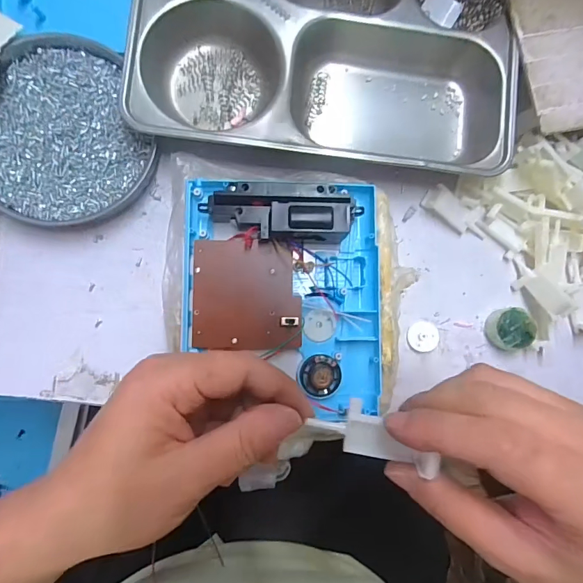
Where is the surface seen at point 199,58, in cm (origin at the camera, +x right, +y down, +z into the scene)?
(-7.2, -18.3, 30.5)

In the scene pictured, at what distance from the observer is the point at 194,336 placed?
0.857 ft

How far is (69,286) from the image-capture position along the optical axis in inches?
11.64

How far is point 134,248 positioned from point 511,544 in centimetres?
28.9

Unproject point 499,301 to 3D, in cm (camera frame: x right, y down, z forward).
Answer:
(17.1, 0.8, 32.0)

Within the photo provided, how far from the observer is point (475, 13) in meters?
0.30

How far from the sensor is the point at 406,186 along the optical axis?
317mm

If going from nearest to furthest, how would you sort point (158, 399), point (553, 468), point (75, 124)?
point (553, 468), point (158, 399), point (75, 124)

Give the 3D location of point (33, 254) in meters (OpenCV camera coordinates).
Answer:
(-0.195, -0.028, 0.294)

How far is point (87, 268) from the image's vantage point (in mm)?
297

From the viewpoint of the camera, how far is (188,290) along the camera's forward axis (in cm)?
26.3

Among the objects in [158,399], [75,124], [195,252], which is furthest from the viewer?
[75,124]

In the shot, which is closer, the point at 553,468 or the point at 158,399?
the point at 553,468

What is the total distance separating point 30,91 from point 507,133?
1.165ft

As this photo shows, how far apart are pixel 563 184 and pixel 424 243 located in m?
0.11

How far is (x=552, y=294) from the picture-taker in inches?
11.82

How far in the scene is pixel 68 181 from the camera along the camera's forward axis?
295 millimetres

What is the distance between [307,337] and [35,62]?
285 millimetres

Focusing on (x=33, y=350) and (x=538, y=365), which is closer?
(x=33, y=350)

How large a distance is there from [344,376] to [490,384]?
116mm

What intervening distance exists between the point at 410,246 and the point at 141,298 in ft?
0.71

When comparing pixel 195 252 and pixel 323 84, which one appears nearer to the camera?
pixel 195 252

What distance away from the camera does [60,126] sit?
0.958ft
